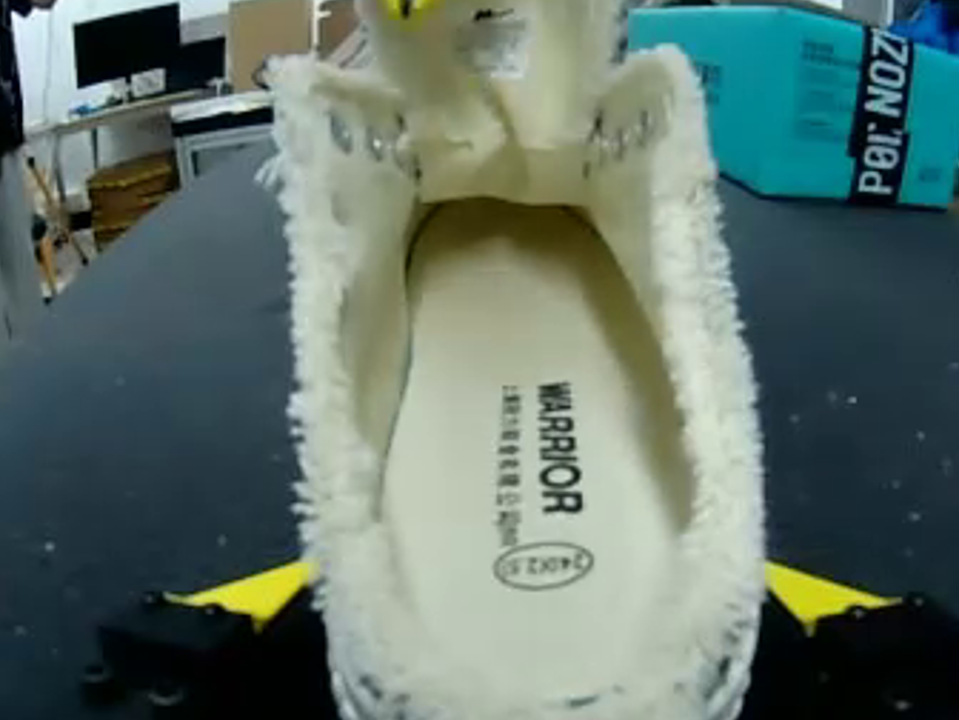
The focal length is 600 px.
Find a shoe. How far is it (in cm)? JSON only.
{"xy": [526, 410], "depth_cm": 13.1}
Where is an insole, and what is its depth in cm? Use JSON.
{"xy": [538, 467], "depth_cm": 11.7}
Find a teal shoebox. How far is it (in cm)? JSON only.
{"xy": [823, 107], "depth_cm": 38.8}
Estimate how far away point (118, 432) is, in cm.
16.4
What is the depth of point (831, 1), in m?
2.95
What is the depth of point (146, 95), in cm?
242.5
